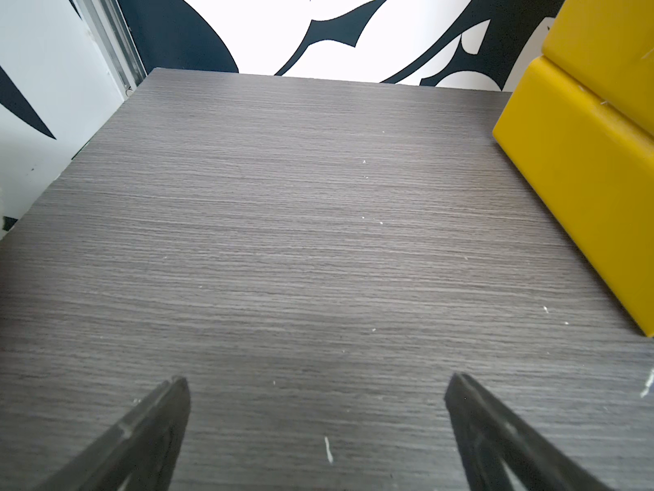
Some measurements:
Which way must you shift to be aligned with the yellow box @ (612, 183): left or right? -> The answer is right.
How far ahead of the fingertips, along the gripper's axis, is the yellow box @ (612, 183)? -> Approx. 11.3 cm.
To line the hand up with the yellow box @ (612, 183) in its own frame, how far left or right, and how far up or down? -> It's 19.7 cm right and 3.6 cm up in the gripper's frame.
